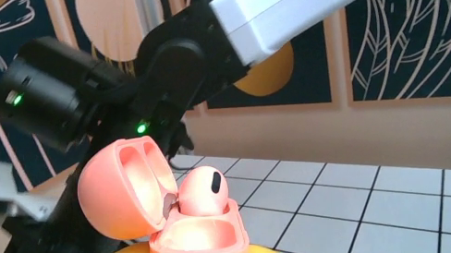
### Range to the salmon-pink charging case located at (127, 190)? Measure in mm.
It's roughly 73 mm from the lens.

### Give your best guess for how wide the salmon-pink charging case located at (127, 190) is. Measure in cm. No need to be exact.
It measures about 2 cm.

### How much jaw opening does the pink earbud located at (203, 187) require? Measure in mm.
It's about 13 mm across.

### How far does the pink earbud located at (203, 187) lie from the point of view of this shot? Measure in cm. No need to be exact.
Its depth is about 10 cm.

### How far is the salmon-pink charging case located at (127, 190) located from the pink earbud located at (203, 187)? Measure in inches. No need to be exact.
approx 1 in

